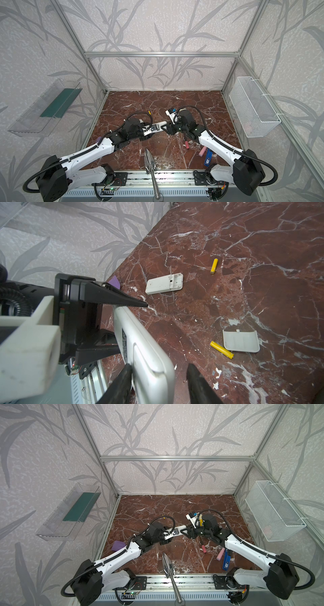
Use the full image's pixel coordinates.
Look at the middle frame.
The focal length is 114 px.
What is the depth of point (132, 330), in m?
0.096
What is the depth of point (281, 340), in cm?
19.8
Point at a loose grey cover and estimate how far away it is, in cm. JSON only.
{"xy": [240, 342], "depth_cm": 22.1}
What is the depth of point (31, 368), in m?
0.063
